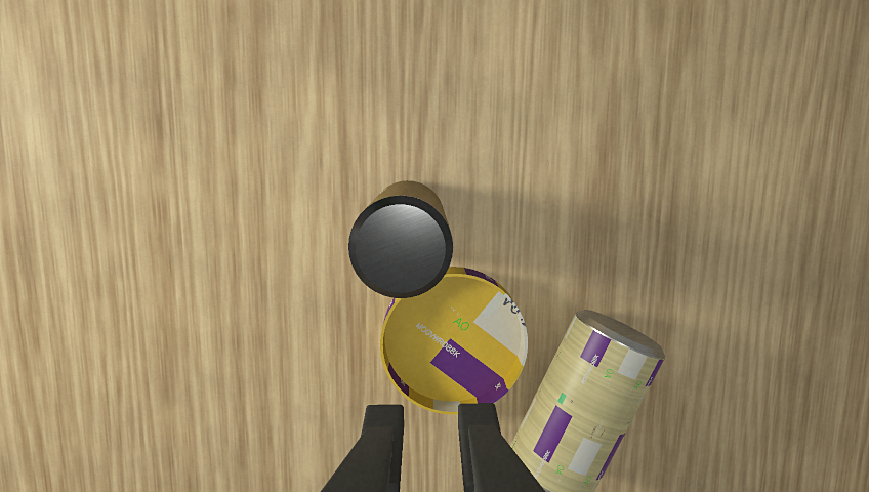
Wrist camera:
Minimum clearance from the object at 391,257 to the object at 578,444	4.3 in
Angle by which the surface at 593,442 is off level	5 degrees
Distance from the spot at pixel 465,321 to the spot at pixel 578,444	4.5 in
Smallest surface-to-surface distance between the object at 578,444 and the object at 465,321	0.7 in
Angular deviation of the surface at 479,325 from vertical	90 degrees
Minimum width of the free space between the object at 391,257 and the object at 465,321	0.7 in
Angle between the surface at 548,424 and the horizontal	51 degrees
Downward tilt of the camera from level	80 degrees
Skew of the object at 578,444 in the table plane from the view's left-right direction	67 degrees
